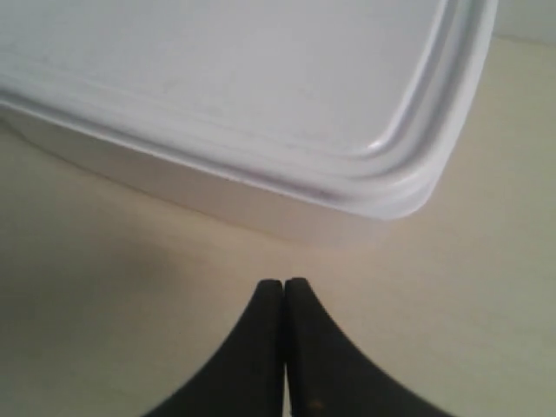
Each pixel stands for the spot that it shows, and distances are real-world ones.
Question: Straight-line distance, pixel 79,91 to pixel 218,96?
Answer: About 4.5 cm apart.

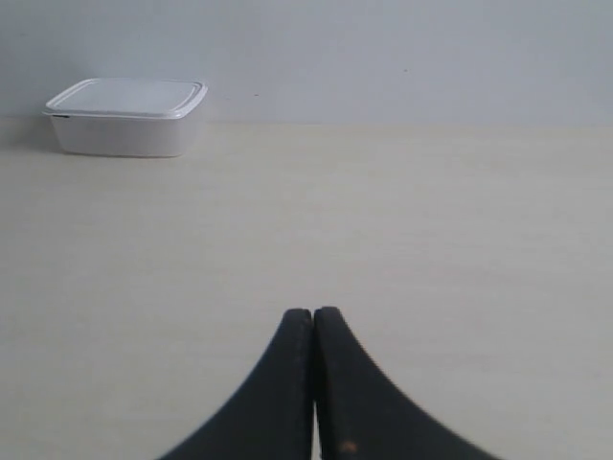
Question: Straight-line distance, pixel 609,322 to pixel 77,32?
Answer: About 70.7 cm apart.

